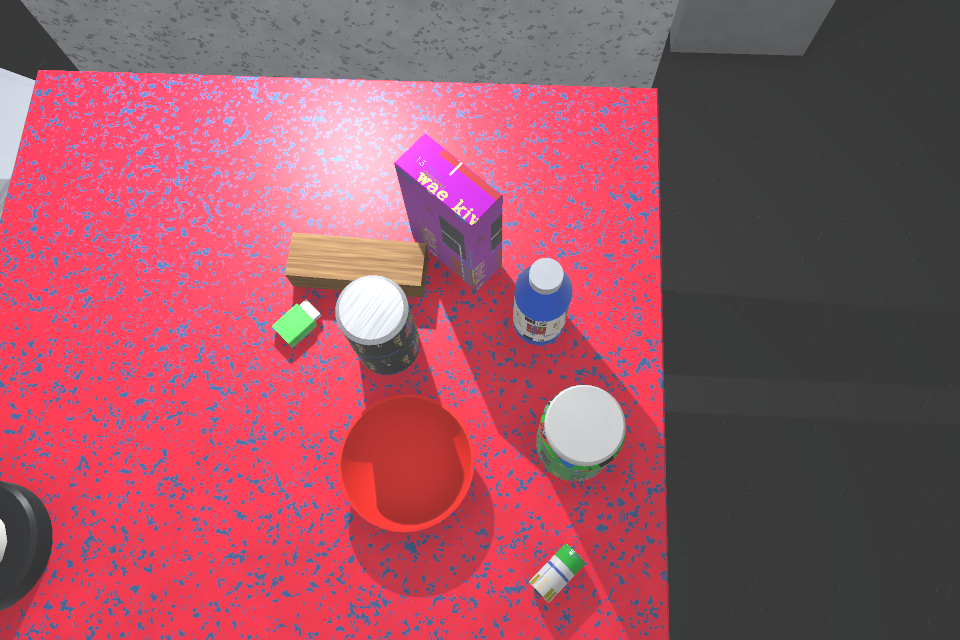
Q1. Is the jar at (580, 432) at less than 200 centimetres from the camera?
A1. Yes.

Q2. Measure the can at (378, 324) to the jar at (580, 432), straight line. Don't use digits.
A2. Twenty centimetres.

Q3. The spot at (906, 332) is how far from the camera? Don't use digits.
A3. One hundred seventy-two centimetres.

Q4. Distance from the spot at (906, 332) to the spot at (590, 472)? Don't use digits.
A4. One hundred thirty-one centimetres.

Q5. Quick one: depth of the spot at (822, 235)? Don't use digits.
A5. One hundred seventy-nine centimetres.

